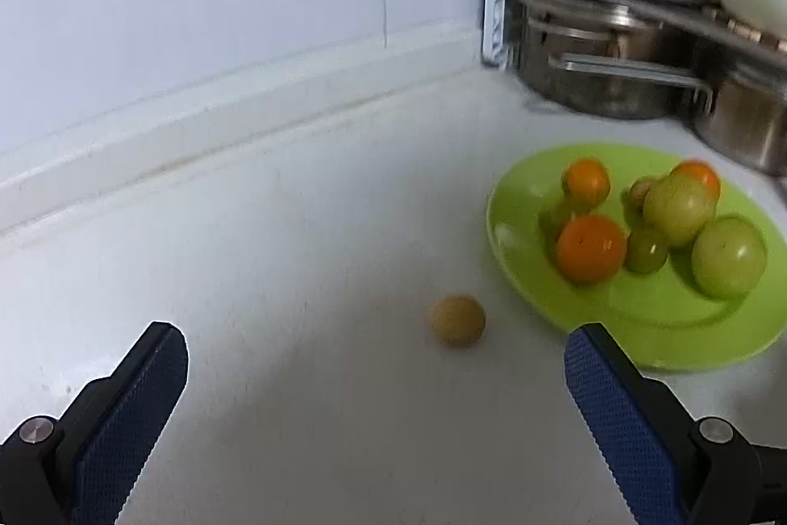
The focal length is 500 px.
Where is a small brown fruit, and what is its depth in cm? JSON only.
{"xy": [455, 320], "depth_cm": 23.8}
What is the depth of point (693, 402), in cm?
20.0
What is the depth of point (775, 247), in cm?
25.9
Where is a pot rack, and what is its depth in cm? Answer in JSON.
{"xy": [683, 15], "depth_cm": 33.9}
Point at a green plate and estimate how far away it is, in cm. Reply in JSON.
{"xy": [662, 320], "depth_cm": 24.0}
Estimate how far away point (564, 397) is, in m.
0.215
